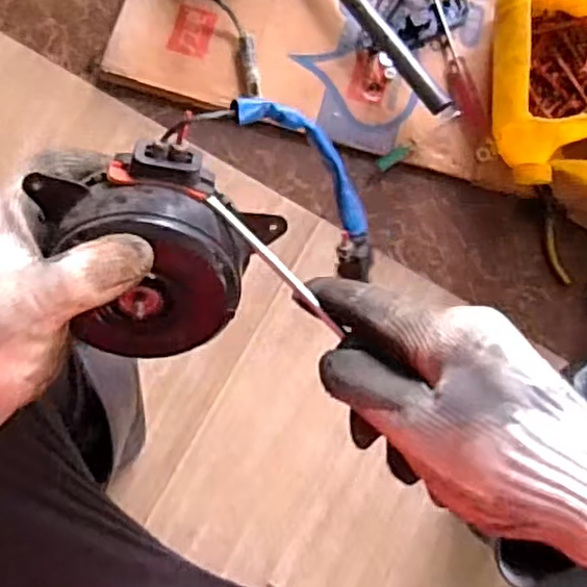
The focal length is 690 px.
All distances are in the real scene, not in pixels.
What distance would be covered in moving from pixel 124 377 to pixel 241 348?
0.148 metres

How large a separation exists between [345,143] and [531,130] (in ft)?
0.684

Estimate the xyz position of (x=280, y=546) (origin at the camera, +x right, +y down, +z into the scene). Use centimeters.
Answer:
(-1.4, 26.2, 79.9)

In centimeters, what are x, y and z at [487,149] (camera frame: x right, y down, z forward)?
(22.8, -17.1, 78.9)

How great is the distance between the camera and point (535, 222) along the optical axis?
823 millimetres

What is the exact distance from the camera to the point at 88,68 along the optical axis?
0.801 meters

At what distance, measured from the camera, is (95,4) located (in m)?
0.804

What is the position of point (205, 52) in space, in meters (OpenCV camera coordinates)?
(-0.107, -0.292, 0.793)

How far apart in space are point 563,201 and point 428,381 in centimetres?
59.3

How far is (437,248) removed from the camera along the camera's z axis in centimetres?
81.1

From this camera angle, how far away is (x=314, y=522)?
80.3 centimetres

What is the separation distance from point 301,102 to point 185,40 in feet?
0.525

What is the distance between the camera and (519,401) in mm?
281

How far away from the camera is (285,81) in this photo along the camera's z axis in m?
0.805

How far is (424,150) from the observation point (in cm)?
79.4

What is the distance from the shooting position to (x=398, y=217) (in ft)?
2.646

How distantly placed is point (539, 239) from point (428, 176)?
0.153m

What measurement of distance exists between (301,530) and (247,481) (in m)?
0.077
